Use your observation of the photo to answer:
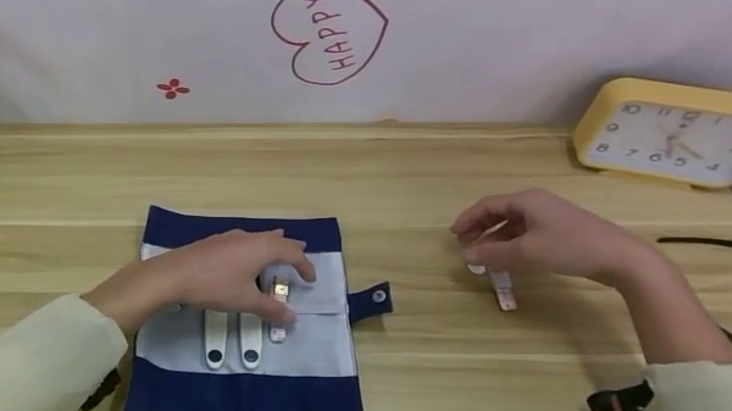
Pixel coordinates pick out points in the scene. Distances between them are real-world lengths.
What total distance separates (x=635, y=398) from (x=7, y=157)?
0.584 m

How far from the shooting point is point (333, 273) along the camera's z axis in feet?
1.803

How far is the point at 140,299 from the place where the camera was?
37.2 centimetres

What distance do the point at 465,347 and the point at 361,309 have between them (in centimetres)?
9.0

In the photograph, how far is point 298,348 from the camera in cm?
48.9

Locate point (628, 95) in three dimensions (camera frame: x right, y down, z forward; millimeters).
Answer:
(245, -122, 660)

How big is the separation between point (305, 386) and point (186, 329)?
0.349 feet

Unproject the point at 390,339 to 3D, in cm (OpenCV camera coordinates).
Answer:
(1.7, 12.5, 52.3)

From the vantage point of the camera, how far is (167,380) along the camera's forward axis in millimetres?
439

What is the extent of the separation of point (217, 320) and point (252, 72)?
288 mm

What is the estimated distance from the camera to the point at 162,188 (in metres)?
0.552

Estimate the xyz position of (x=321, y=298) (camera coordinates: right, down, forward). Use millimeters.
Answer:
(-40, 91, 526)

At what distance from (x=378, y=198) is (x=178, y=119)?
24.0 centimetres

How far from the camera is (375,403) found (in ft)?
1.568

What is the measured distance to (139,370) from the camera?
0.437 meters

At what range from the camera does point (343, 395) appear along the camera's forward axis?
46.8 centimetres

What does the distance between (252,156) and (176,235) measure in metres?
0.134

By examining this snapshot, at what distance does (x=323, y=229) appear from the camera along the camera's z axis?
1.893 ft
